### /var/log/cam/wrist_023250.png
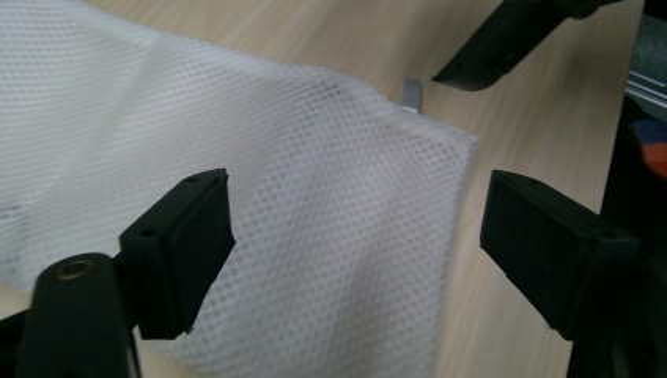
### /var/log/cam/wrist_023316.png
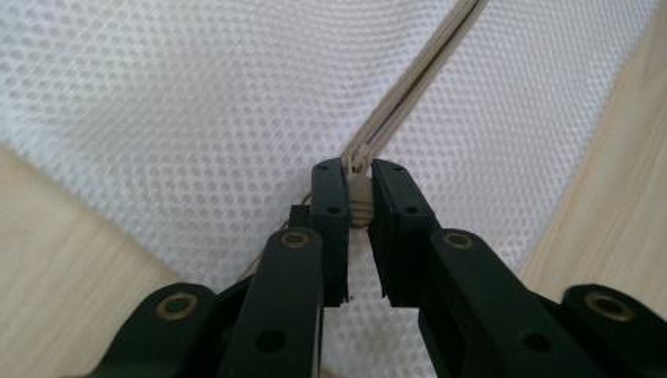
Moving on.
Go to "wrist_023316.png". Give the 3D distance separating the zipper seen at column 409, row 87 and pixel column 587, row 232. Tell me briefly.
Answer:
0.102 m or so.
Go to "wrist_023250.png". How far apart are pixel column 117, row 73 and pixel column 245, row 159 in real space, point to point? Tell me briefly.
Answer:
That's roughly 0.098 m.
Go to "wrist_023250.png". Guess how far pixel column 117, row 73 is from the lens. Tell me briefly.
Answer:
Roughly 0.197 m from the viewpoint.
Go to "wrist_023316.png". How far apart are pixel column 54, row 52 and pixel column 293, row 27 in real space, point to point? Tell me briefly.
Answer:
Somewhere around 0.085 m.
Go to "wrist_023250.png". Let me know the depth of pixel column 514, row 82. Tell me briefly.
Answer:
About 0.210 m.
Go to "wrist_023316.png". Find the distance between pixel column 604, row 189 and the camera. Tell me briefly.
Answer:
Looks like 0.157 m.
